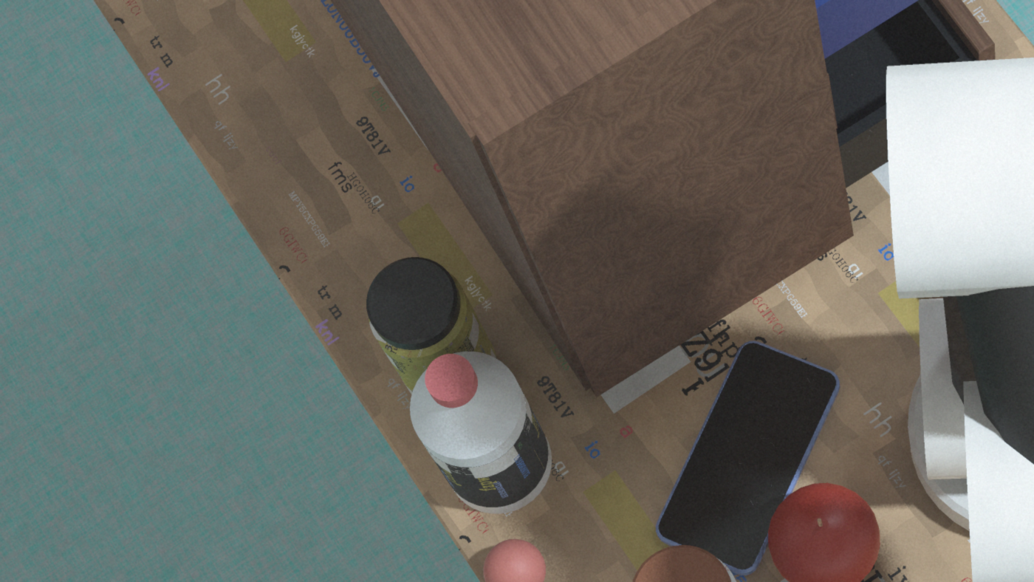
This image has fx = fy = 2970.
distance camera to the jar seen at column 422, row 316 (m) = 1.84
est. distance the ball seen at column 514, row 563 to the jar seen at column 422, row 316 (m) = 0.17
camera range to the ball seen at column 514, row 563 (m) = 1.87
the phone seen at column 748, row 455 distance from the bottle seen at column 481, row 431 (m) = 0.20
